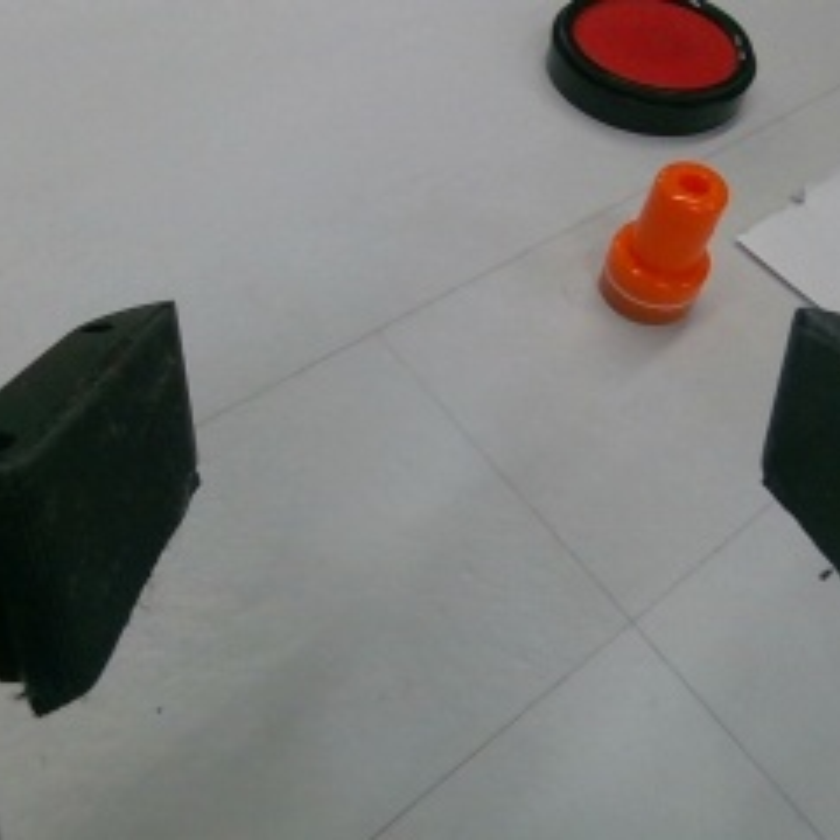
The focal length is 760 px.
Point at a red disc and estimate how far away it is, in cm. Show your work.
Position in the image: (649, 40)
Edge pixels: (579, 45), (733, 45)
Span in the image = 733 - 579 = 154 px
Actual span ≈ 5.3 cm
Depth = focal length * actual span / span in the image = 760 * 5.3 / 154 = 26.2 cm
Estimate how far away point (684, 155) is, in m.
0.238
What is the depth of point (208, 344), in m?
0.183
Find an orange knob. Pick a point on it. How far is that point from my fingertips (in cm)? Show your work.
Where the fingertips would meet: at (464, 387), depth ≈ 10.8 cm
Orange knob: at (656, 274), depth ≈ 19.1 cm
Forward = object depth - fingertip depth = 19.1 - 10.8 = 8.3 cm
Right of the fingertips ≈ 5.2 cm
Down from the fingertips ≈ -3.2 cm
Total distance = sqrt(forward^2 + right^2 + down^2) = sqrt(8.3^2 + 5.2^2 + (-3.2)^2) = 10.3 cm
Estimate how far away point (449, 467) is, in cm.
17.1
